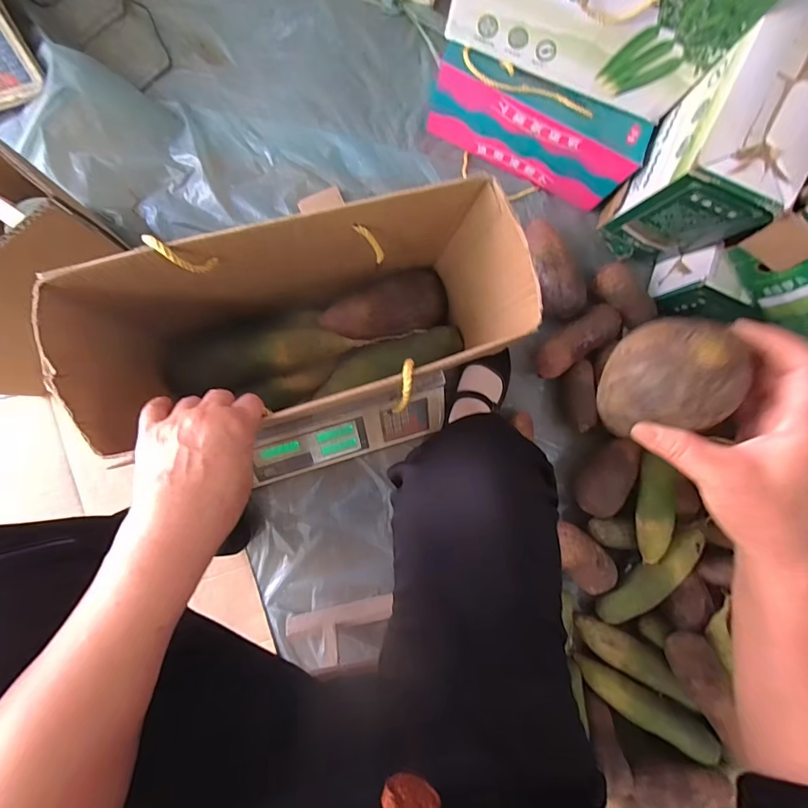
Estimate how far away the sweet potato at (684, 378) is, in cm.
26.3
